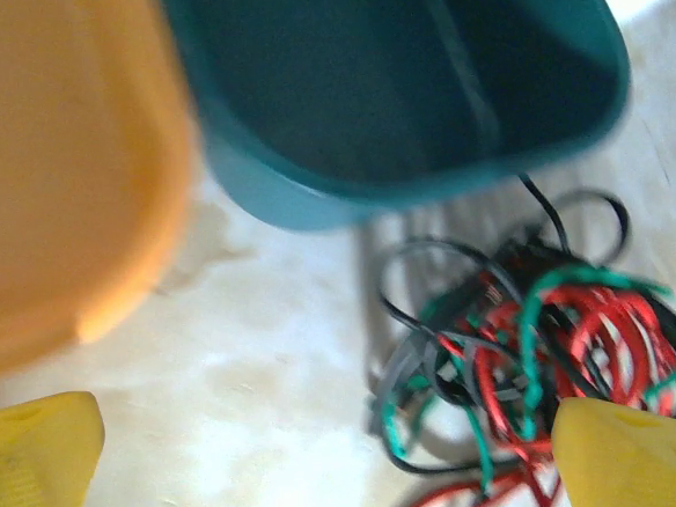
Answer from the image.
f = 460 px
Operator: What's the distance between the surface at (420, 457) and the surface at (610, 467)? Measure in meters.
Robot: 0.103 m.
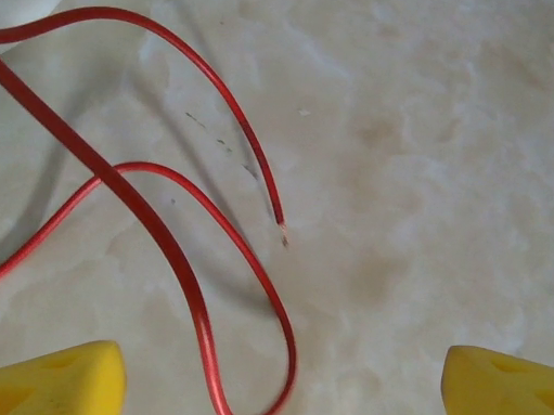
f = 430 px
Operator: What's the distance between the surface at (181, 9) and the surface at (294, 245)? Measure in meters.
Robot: 0.115 m.
